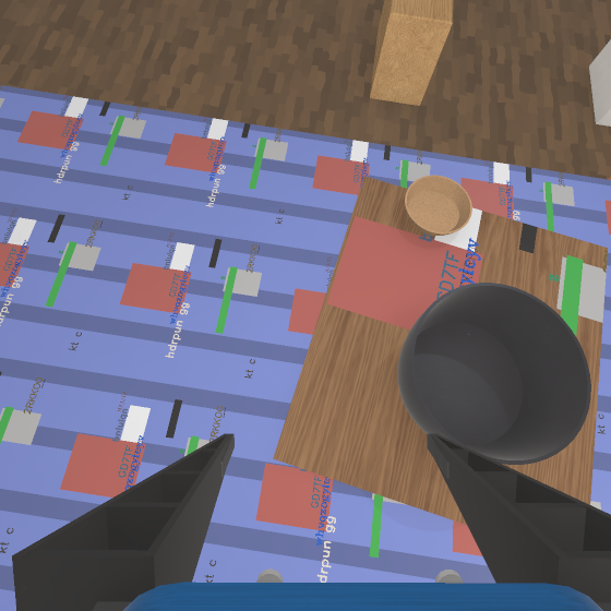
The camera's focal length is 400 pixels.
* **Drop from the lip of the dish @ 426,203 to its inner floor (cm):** 1.4
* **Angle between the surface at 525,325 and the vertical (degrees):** 7
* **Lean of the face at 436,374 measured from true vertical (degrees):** 90
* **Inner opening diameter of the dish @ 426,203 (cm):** 6.6
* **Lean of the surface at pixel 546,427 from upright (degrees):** 6
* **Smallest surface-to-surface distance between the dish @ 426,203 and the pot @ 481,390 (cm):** 8.2
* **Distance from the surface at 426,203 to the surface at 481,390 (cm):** 19.8
